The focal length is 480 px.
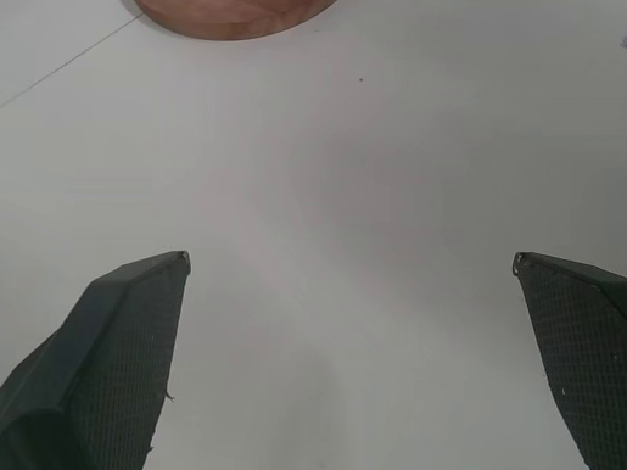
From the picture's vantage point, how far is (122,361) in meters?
0.069

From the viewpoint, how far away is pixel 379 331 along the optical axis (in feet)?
0.573

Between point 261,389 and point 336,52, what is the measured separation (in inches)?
6.43

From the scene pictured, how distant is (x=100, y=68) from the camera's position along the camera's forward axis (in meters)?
0.251

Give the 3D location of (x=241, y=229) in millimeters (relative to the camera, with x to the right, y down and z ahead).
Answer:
(-30, -2, 202)

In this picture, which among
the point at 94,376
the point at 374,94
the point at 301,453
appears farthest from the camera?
the point at 374,94

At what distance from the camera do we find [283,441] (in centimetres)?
16.4

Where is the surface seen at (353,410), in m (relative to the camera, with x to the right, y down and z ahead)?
(0.014, 0.061, 0.166)

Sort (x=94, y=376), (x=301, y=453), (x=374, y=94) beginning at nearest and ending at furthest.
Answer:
(x=94, y=376)
(x=301, y=453)
(x=374, y=94)

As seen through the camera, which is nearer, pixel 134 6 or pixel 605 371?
pixel 605 371

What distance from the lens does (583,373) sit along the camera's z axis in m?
0.077

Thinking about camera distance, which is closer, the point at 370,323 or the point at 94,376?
the point at 94,376

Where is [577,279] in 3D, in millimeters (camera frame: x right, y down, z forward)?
(44, 7, 80)

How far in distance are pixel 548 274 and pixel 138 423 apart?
0.076m

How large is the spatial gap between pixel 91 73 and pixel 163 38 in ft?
0.139

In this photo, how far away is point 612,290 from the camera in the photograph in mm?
75

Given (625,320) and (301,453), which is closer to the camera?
(625,320)

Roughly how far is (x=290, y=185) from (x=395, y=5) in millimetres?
116

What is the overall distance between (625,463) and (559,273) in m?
0.031

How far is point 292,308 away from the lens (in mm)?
182

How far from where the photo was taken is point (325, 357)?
17.5cm

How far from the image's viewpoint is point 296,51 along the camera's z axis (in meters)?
0.241

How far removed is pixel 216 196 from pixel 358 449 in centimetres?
11.8
